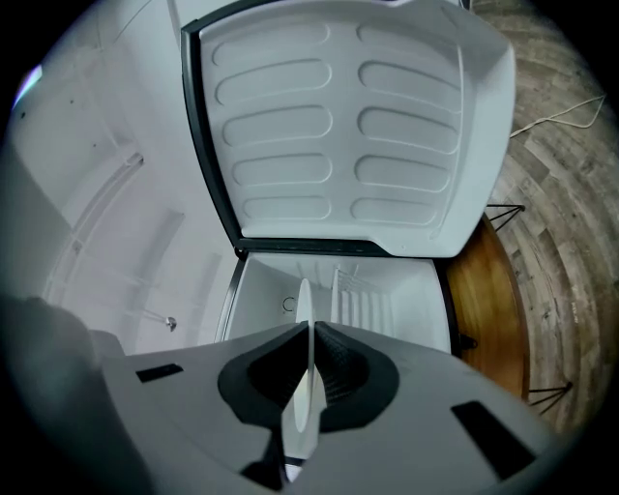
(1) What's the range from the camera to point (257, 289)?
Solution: 0.37 m
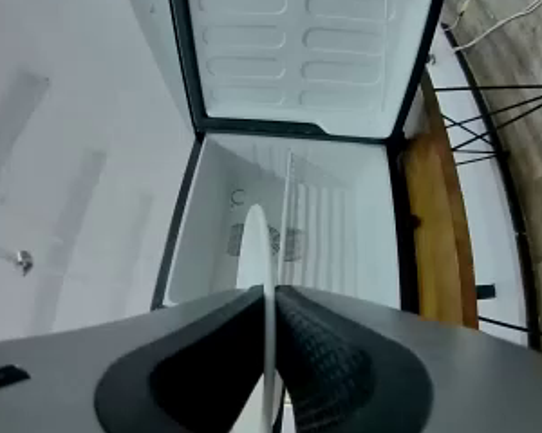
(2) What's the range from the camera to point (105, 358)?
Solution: 0.06 m
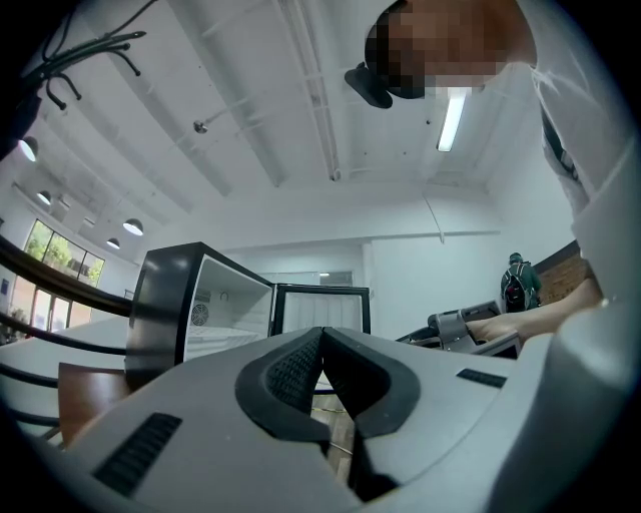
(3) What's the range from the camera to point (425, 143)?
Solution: 2.15 m
